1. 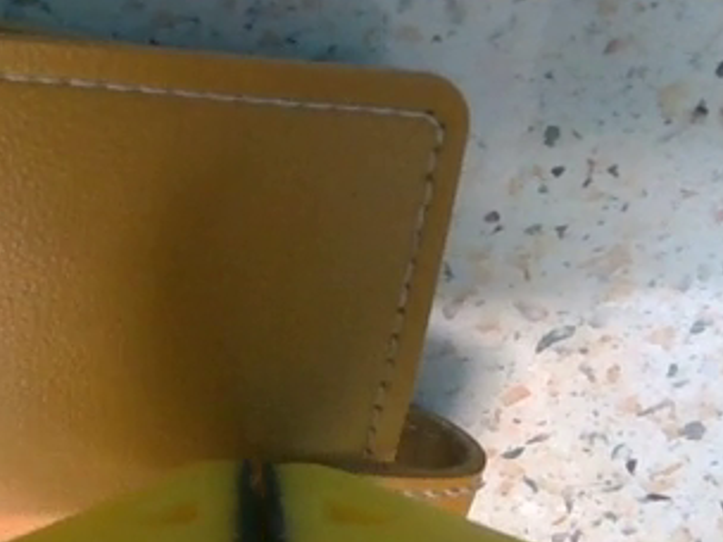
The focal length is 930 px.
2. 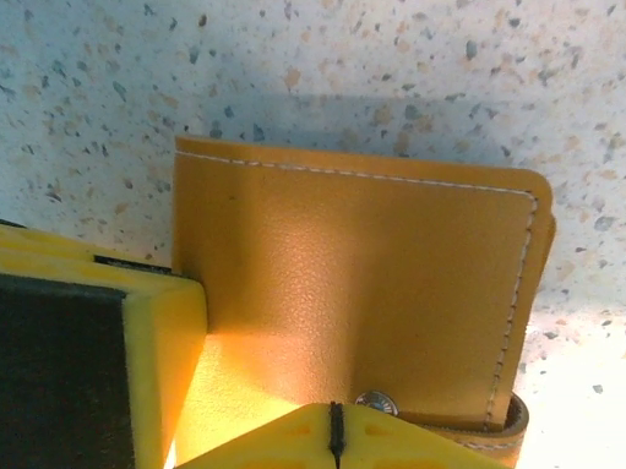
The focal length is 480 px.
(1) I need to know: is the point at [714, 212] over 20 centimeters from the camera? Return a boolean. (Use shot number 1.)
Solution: false
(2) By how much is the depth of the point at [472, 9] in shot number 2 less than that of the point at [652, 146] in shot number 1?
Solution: 2.3 centimeters
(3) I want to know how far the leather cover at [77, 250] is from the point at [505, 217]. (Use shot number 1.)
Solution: about 5.2 centimeters
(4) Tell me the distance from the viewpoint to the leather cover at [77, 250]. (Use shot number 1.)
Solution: about 8.4 centimeters
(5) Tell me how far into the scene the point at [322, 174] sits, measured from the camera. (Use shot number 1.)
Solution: about 8.6 centimeters
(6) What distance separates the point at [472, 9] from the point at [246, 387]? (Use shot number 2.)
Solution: about 8.9 centimeters
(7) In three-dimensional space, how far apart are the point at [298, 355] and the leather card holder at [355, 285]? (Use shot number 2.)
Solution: about 2.0 centimeters
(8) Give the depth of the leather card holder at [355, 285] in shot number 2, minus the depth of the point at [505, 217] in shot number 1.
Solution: -2.1 centimeters
